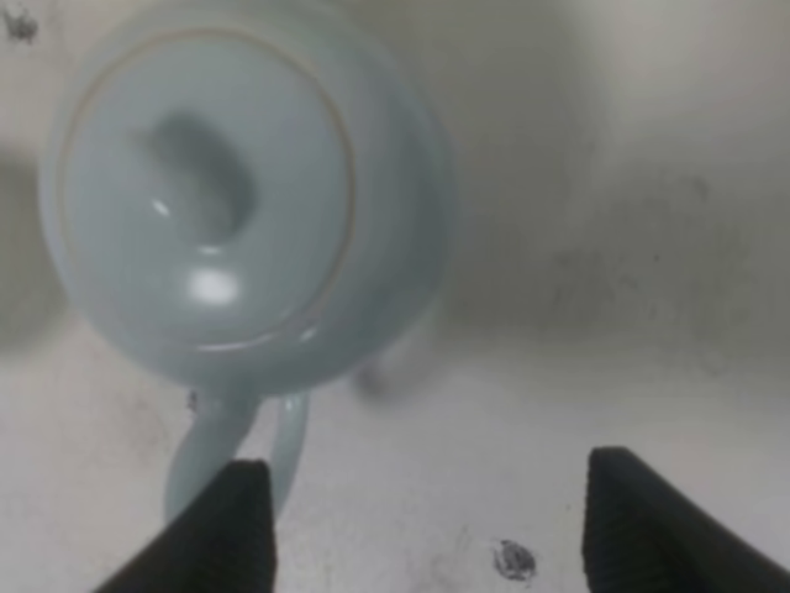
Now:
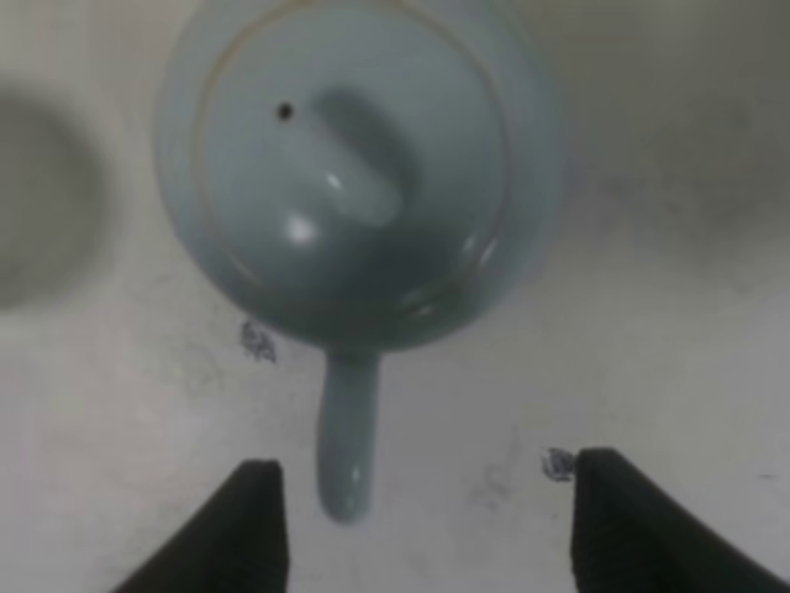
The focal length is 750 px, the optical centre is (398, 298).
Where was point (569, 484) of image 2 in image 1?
[524, 582]
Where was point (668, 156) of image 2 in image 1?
[622, 224]
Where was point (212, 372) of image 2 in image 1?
[157, 433]
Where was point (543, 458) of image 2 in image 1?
[495, 552]
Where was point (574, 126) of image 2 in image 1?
[522, 192]
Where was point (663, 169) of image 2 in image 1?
[617, 239]
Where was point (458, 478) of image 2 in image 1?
[402, 567]
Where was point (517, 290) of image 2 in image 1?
[465, 362]
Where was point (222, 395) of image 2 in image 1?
[165, 459]
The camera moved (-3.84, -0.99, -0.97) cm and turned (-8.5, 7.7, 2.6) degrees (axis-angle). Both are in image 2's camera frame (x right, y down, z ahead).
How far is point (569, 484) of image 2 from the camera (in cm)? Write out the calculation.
Match in image 1: (524, 582)
Lens distortion: small
Corrected for the turn = (524, 582) rotated by (8.5, -7.7, -2.6) degrees = (428, 454)
Disparity in x = 428 - 569 = -141 px
Pixels from centre = 428 - 398 = 30 px
Depth = (focal length · move right - pixels from centre · move ahead) / disparity = (750 · (-3.84) - 30 · (-0.97)) / (-141) = (-2880 - (-29.1)) / (-141) = -2850.9 / (-141) = 20.2 cm
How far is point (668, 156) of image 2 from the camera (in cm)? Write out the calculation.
Match in image 1: (622, 224)
Lens distortion: small
Corrected for the turn = (622, 224) rotated by (8.5, -7.7, -2.6) degrees = (514, 105)
Disparity in x = 514 - 668 = -154 px
Pixels from centre = 514 - 398 = 116 px
Depth = (focal length · move right - pixels from centre · move ahead) / disparity = (750 · (-3.84) - 116 · (-0.97)) / (-154) = (-2880 - (-112.52)) / (-154) = -2767.48 / (-154) = 18.0 cm
